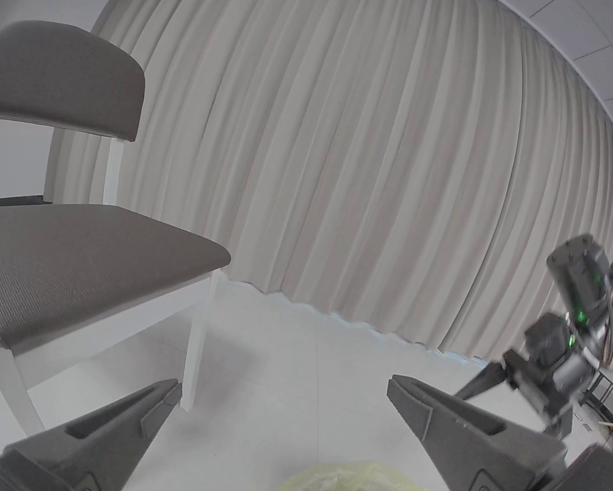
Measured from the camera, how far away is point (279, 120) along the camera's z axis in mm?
1205

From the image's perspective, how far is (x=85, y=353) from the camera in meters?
0.150

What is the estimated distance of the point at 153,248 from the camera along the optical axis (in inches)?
11.54

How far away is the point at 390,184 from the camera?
4.200 ft

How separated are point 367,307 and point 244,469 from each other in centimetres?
115.2

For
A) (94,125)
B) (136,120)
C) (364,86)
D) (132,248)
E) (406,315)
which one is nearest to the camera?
(132,248)

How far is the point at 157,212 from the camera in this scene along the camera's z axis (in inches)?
51.33

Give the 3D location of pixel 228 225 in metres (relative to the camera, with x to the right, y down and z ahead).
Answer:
(-0.472, -0.128, 1.334)

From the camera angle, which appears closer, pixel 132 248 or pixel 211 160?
pixel 132 248

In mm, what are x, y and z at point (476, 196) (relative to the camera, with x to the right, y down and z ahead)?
(1044, -313, 1221)

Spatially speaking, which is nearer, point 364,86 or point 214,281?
point 214,281

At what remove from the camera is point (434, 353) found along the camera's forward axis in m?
1.371

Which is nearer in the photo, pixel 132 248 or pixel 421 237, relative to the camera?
pixel 132 248

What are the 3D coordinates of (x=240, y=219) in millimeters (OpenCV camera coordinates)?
(-391, -159, 1325)

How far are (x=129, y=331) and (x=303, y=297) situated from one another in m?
1.205

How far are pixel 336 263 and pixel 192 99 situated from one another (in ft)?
4.458

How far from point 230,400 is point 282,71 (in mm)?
1646

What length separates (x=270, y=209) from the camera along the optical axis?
4.336 feet

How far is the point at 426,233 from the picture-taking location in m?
1.278

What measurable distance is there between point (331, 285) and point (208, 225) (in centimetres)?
83.5

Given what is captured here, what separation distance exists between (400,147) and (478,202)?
22.91 inches

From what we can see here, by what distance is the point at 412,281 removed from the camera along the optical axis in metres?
1.314

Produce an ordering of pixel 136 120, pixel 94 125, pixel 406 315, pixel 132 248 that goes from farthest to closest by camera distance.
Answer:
1. pixel 406 315
2. pixel 136 120
3. pixel 94 125
4. pixel 132 248
